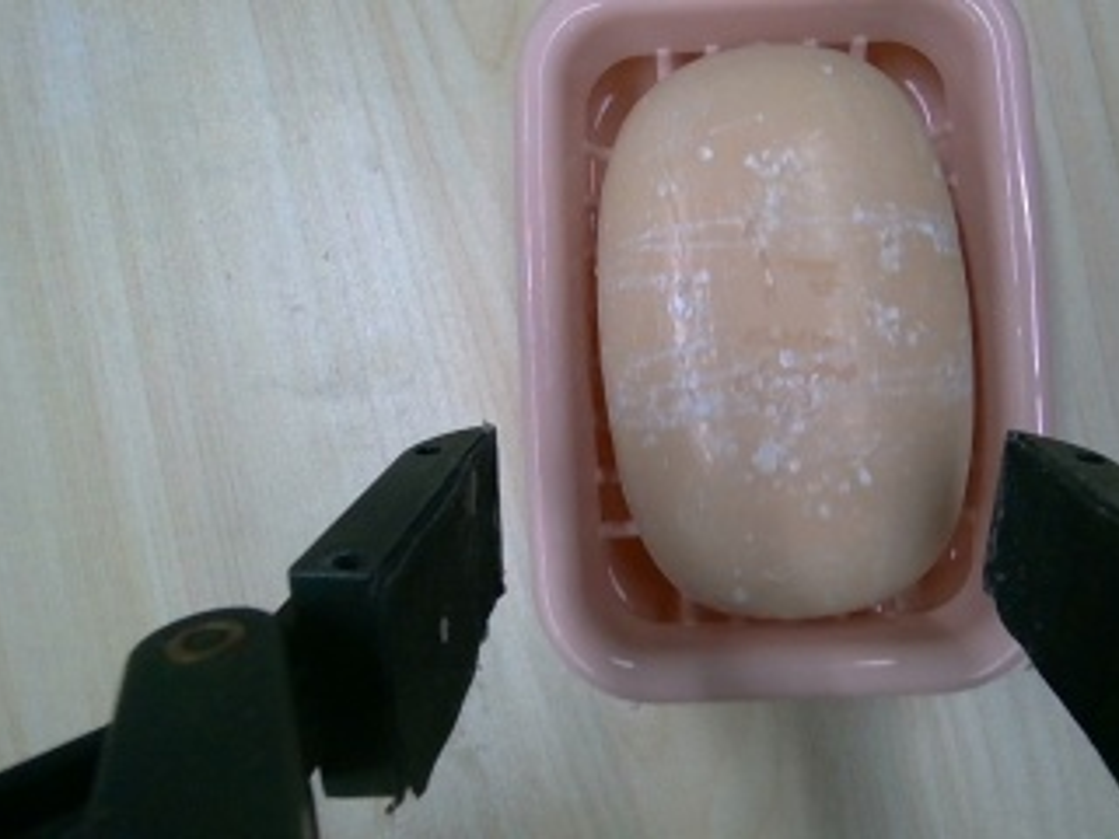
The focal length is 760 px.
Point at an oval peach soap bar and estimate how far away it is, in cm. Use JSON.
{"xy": [788, 305], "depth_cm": 11.1}
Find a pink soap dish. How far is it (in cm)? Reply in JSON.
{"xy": [662, 651], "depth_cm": 12.2}
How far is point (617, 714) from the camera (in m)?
0.154
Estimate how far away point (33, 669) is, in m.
0.160
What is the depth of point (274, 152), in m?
0.160
